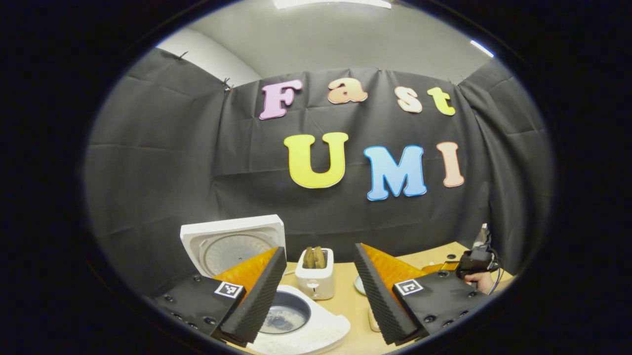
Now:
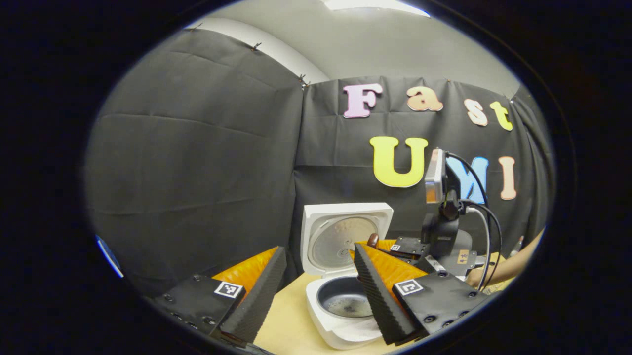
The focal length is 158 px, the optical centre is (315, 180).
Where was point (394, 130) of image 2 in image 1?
[311, 127]
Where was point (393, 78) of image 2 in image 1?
[317, 72]
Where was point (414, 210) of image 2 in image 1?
[340, 210]
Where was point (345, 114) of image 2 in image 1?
[261, 116]
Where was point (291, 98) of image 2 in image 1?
[210, 105]
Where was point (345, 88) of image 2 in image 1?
[264, 89]
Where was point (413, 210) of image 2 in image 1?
[339, 210]
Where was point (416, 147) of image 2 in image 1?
[335, 143]
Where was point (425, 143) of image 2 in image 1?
[345, 137]
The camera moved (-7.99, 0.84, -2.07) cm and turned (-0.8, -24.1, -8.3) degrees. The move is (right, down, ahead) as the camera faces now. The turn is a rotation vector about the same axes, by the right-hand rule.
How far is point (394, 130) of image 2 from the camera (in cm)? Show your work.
Match in image 1: (311, 127)
Lens distortion: too large to triangulate
Depth ≈ 69.7 cm
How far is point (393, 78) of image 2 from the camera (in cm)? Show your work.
Match in image 1: (317, 72)
Lens distortion: too large to triangulate
Depth ≈ 67.9 cm
